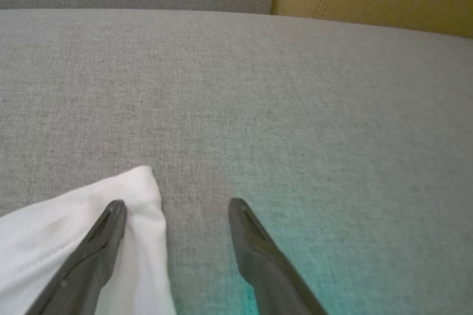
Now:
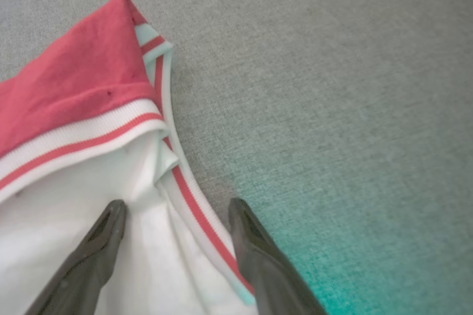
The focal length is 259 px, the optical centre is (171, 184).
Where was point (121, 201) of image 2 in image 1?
moved
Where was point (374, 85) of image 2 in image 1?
out of view
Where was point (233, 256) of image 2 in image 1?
moved
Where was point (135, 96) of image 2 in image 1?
moved
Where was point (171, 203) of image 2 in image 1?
moved
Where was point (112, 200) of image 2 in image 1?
moved
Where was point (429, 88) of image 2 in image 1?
out of view
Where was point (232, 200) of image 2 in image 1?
moved
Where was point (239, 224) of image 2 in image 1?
on the gripper
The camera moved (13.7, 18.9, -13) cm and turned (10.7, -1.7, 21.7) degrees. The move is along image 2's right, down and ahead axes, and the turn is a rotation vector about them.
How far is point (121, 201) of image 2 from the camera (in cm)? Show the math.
Same point in image 1: it moved, so can't triangulate
Depth ≈ 10.1 cm
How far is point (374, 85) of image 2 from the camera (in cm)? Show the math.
Same point in image 1: out of view, so can't triangulate
Depth ≈ 10.9 cm
